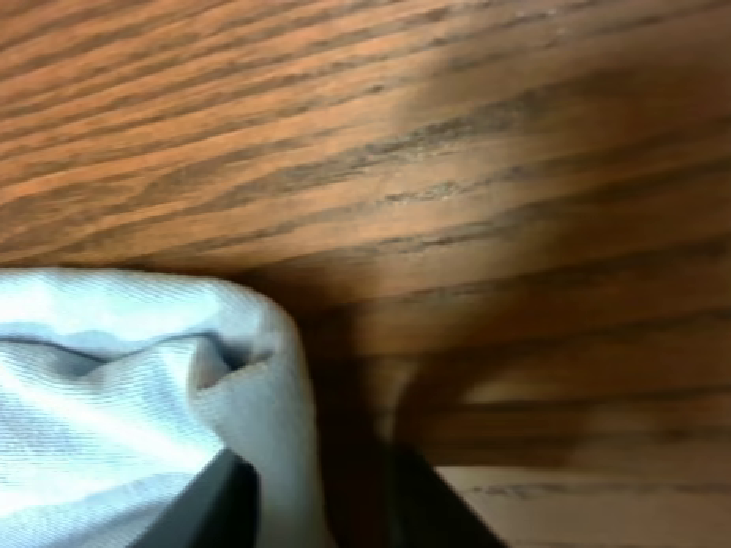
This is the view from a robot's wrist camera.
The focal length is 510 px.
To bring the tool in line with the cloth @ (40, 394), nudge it left.
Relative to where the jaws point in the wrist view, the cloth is 4 mm up.
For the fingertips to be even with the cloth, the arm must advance 17 mm.
